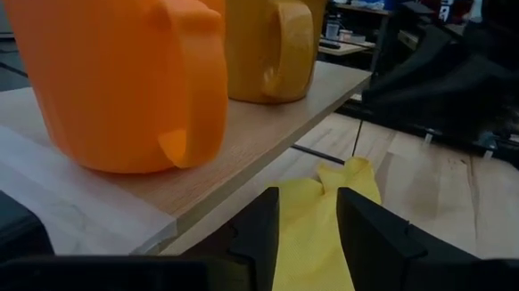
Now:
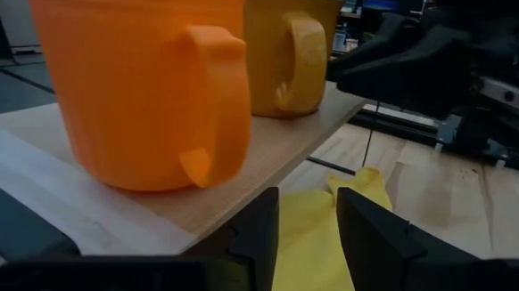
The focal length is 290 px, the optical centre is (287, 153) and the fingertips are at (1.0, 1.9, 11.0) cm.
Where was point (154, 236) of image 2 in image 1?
[133, 218]
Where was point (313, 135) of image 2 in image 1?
[299, 122]
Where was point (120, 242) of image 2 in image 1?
[97, 224]
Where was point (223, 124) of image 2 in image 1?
[199, 101]
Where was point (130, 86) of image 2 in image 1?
[104, 63]
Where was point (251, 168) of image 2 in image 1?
[235, 153]
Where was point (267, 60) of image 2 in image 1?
[253, 45]
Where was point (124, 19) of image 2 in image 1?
out of view
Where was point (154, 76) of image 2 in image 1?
[130, 53]
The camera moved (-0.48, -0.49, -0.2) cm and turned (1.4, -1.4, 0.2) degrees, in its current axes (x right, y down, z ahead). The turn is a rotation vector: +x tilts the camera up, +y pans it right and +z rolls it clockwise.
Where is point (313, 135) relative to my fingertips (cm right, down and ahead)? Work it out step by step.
Same point in image 1: (299, 122)
Lens distortion: small
Corrected for the turn = (299, 122) rotated by (-1.4, 1.4, -0.2) degrees = (306, 129)
Disparity in x = 306 - 313 = -7 px, too small to triangulate
Estimated depth ≈ 22.7 cm
Right of the camera = (x - centre x) * depth / focal length = (313 - 287) * 22.7 / 290 = 2.0 cm
Down from the camera = (y - centre y) * depth / focal length = (135 - 153) * 22.7 / 290 = -1.4 cm
From the fingertips = (right, down, depth) - fingertips = (2.0, -1.4, 22.7) - (1.0, 1.9, 11.0) = (1.0, -3.3, 11.7) cm
Between the fingers? no
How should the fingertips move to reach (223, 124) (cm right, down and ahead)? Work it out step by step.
Same point in image 1: (199, 101)
Lens distortion: small
Corrected for the turn = (199, 101) rotated by (-1.4, 1.4, -0.2) degrees = (207, 109)
Disparity in x = 207 - 223 = -16 px
Pixels from centre = 207 - 287 = -80 px
Depth = (focal length * move right - pixels from centre * move ahead) / disparity = (290 * (-0.48) - (-80) * (-0.2)) / (-16) = (-139.2 - 16) / (-16) = -155.2 / (-16) = 9.7 cm
Right of the camera = (x - centre x) * depth / focal length = (223 - 287) * 9.7 / 290 = -2.1 cm
Down from the camera = (y - centre y) * depth / focal length = (124 - 153) * 9.7 / 290 = -1.0 cm
From the fingertips = (right, down, depth) - fingertips = (-2.1, -1.0, 9.7) - (1.0, 1.9, 11.0) = (-3.1, -2.9, -1.3) cm
Between the fingers? no
